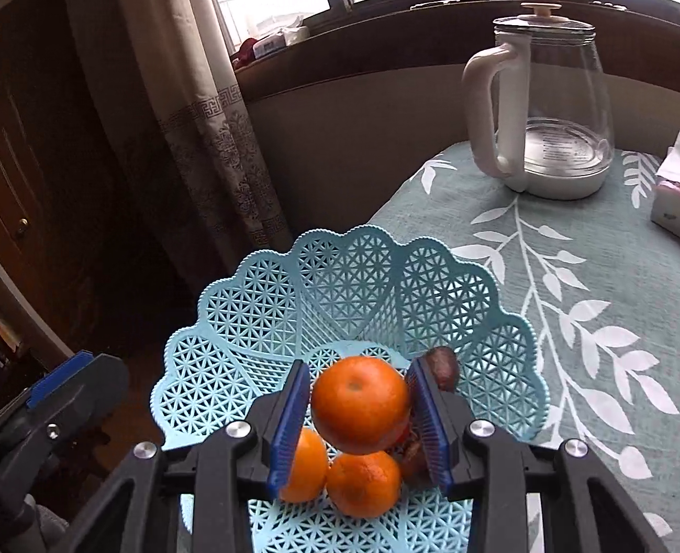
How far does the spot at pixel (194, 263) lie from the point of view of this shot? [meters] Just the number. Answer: 1.423
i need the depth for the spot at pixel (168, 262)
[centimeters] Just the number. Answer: 154.8
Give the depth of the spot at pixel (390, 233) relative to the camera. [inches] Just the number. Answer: 11.8
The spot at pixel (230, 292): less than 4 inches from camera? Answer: Nope
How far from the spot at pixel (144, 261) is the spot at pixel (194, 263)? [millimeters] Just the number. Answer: 323
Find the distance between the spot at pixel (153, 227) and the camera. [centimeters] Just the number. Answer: 131.2
